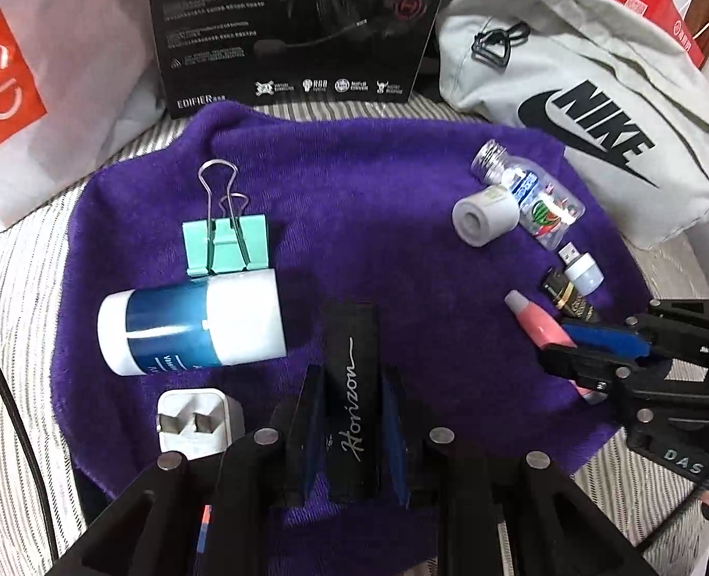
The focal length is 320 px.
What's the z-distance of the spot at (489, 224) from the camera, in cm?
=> 15.8 cm.
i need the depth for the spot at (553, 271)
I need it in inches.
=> 6.7 in.
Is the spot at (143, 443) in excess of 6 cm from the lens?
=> Yes.
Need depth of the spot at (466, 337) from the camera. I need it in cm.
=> 15.1 cm.
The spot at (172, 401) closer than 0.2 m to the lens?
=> Yes.
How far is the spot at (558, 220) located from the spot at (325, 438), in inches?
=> 7.2 in.
